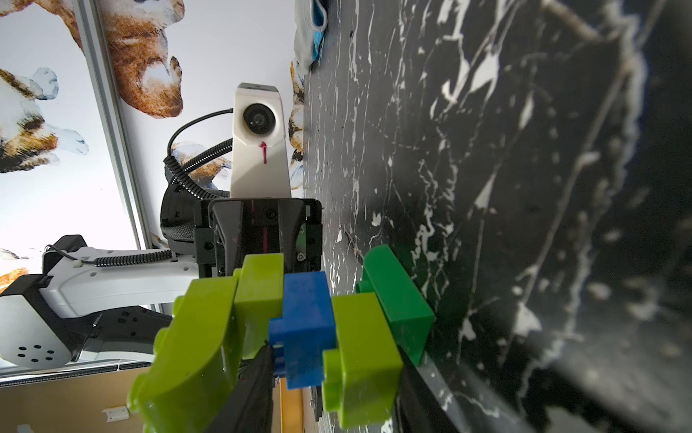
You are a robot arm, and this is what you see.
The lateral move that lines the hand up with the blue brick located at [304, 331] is 0.011 m to the left.
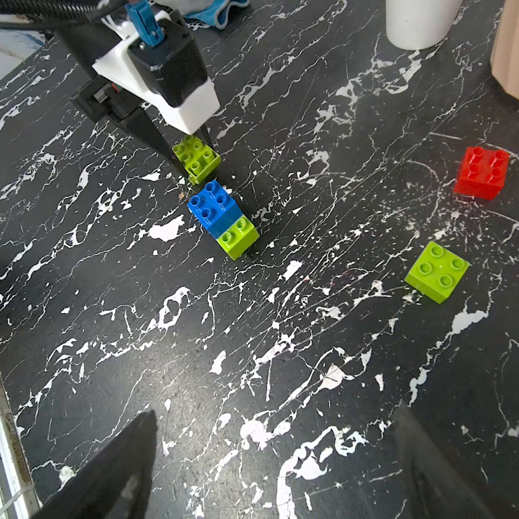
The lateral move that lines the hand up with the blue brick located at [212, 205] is 0.055 m to the left.
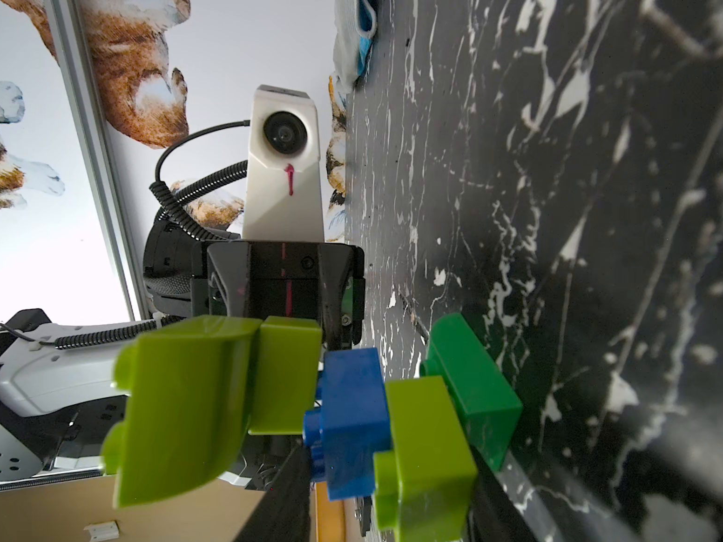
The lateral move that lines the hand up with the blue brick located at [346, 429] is 0.012 m to the left.
